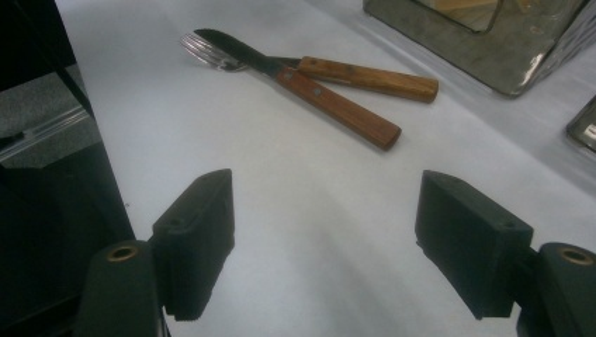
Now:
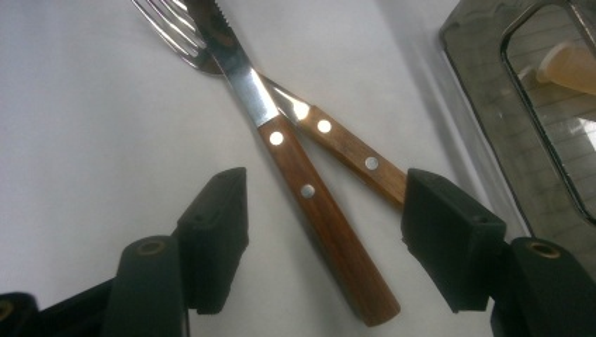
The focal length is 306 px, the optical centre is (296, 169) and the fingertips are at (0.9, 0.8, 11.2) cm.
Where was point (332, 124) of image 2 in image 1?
[318, 60]
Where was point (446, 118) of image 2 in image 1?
[387, 43]
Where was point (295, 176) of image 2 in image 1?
[306, 87]
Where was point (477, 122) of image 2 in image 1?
[405, 37]
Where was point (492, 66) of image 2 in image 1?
[400, 3]
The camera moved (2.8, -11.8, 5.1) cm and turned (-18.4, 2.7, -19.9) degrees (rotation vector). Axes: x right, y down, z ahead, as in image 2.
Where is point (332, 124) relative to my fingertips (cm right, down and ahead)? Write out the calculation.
Match in image 1: (318, 60)
Lens distortion: small
Without the rotation = (318, 60) rotated by (18.4, -2.7, 19.9) degrees = (368, -51)
Parallax in y = -51 - 124 = -175 px
Pixels from centre = -51 - 169 = -220 px
Depth = (focal length * move down - pixels from centre * move ahead) / parallax = (306 * (-11.8) - (-220) * 5.1) / (-175) = (-3610.8 - (-1122)) / (-175) = -2488.8 / (-175) = 14.2 cm
Right of the camera = (x - centre x) * depth / focal length = (332 - 296) * 14.2 / 306 = 1.7 cm
Down from the camera = (y - centre y) * depth / focal length = (124 - 169) * 14.2 / 306 = -2.1 cm
Offset = (right, down, depth) - fingertips = (1.7, -2.1, 14.2) - (0.9, 0.8, 11.2) = (0.8, -2.9, 3.0) cm
If I closed now, would that point be between the fingertips? no
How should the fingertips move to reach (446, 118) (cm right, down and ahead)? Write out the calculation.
Match in image 1: (387, 43)
Lens distortion: small
Without the rotation = (387, 43) rotated by (18.4, -2.7, 19.9) degrees = (450, -41)
Parallax in y = -41 - 118 = -159 px
Pixels from centre = -41 - 169 = -210 px
Depth = (focal length * move down - pixels from centre * move ahead) / parallax = (306 * (-11.8) - (-210) * 5.1) / (-159) = (-3610.8 - (-1071)) / (-159) = -2539.8 / (-159) = 16.0 cm
Right of the camera = (x - centre x) * depth / focal length = (446 - 296) * 16.0 / 306 = 7.8 cm
Down from the camera = (y - centre y) * depth / focal length = (118 - 169) * 16.0 / 306 = -2.7 cm
Offset = (right, down, depth) - fingertips = (7.8, -2.7, 16.0) - (0.9, 0.8, 11.2) = (6.9, -3.5, 4.8) cm
If I closed now, would that point be between the fingertips? no
